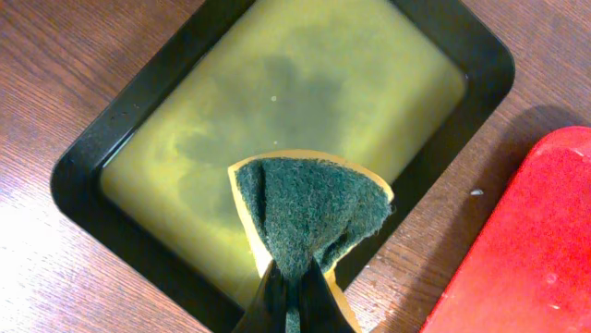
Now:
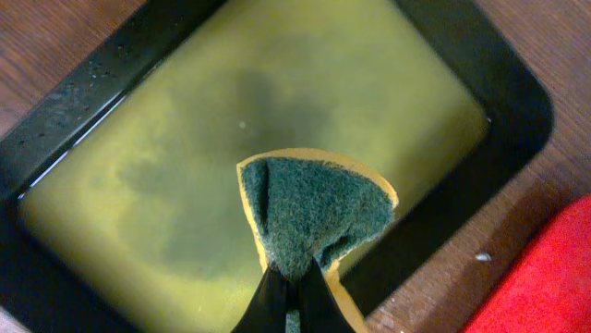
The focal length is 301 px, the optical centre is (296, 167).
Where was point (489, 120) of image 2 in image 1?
[468, 80]
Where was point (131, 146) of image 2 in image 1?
[185, 123]
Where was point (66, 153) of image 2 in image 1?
[132, 134]
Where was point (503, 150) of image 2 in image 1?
[481, 99]
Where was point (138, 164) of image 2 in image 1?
[191, 137]
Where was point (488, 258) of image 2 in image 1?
[480, 193]
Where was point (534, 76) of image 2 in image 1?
[495, 37]
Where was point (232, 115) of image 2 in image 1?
[264, 92]
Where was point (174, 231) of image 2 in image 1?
[225, 190]
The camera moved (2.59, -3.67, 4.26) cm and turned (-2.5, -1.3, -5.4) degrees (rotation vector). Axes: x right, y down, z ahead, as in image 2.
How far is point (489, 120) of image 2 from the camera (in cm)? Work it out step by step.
Same point in image 1: (468, 80)
Lens distortion: small
With the camera's turn undone = (468, 80) rotated by (2.5, 1.3, 5.4) degrees = (488, 82)
Parallax in y = 82 - 120 = -38 px
Pixels from centre = 82 - 167 = -85 px
Depth = (focal length * move down - pixels from centre * move ahead) / parallax = (301 * (-3.67) - (-85) * 4.26) / (-38) = (-1104.67 - (-362.1)) / (-38) = -742.57 / (-38) = 19.5 cm
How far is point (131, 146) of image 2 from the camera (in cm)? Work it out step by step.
Same point in image 1: (185, 123)
Lens distortion: small
With the camera's turn undone = (185, 123) rotated by (2.5, 1.3, 5.4) degrees = (197, 100)
Parallax in x = 197 - 131 = 66 px
Pixels from centre = 197 - 296 = -99 px
Depth = (focal length * move right - pixels from centre * move ahead) / parallax = (301 * 2.59 - (-99) * 4.26) / 66 = (779.59 - (-421.74)) / 66 = 1201.33 / 66 = 18.2 cm
